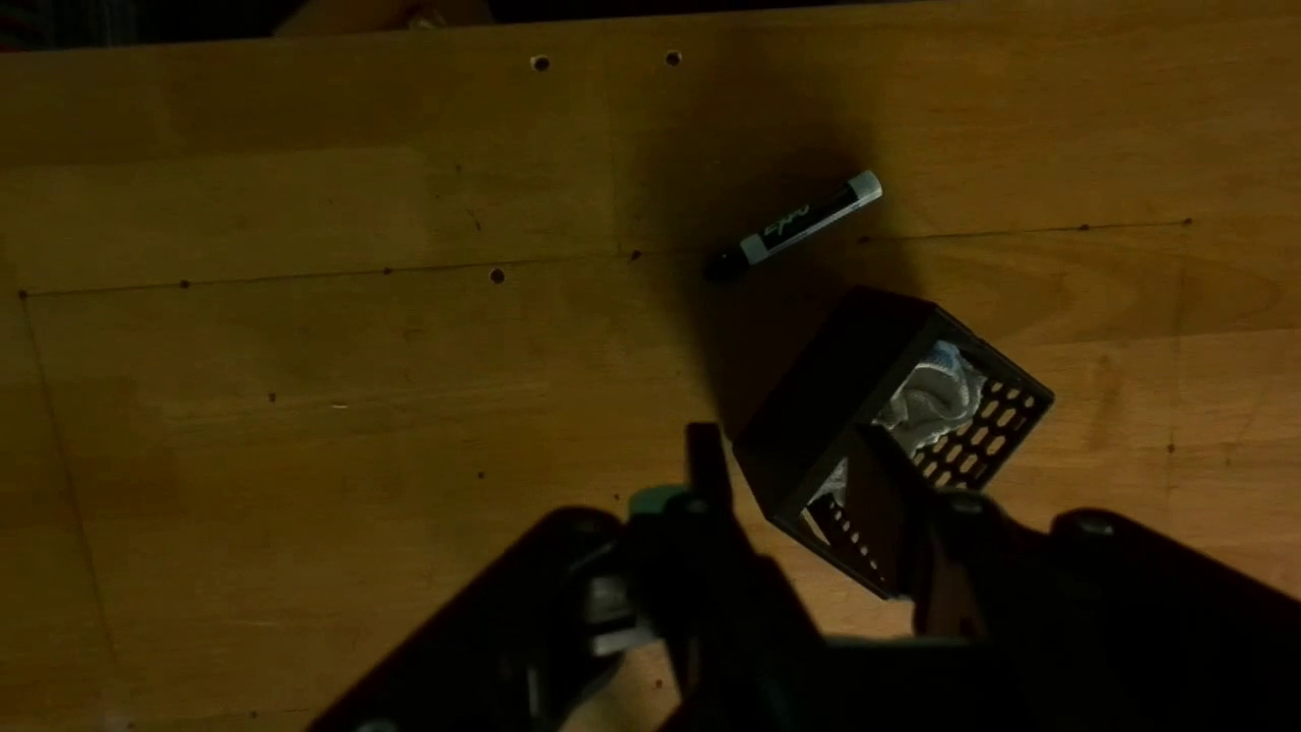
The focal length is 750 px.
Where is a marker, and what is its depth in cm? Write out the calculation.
Location: (806, 220)
Opposite edges: (704, 276), (878, 180)
Apparent span = √((878 - 704)² + (276 - 180)²) = 199 px
True span ≈ 12.1 cm
Distance from the camera = focal length · true span / apparent span = 750 · 12.1 / 199 = 45.6 cm
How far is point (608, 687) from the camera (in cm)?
53.5
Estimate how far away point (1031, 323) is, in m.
0.495
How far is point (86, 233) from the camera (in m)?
0.465
